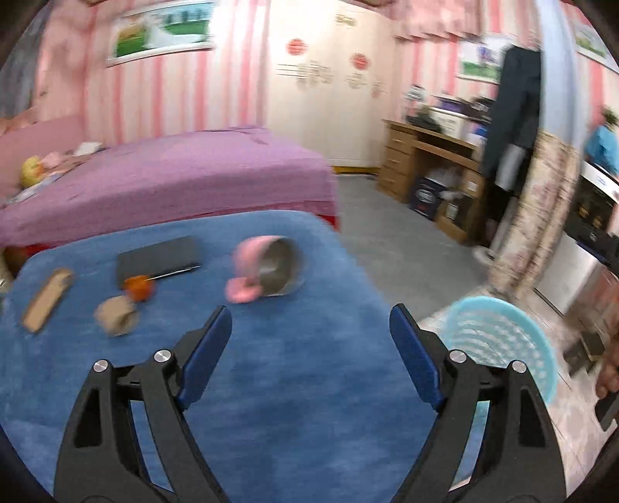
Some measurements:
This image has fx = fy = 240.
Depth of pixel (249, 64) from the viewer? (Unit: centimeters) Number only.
209.2
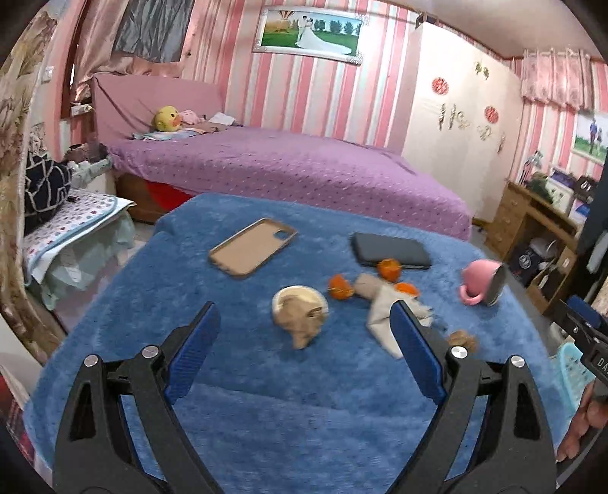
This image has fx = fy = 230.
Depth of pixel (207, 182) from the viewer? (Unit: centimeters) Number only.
102.3
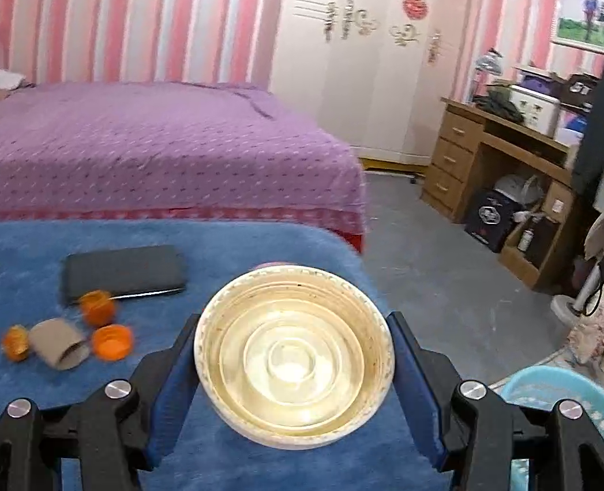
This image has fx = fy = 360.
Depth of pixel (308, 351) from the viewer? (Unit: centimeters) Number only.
10.8
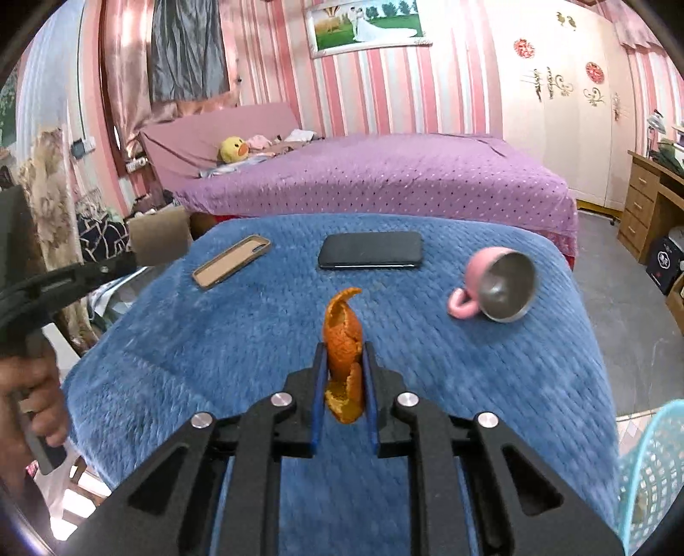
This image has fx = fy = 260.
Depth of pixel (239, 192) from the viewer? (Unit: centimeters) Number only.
118.2
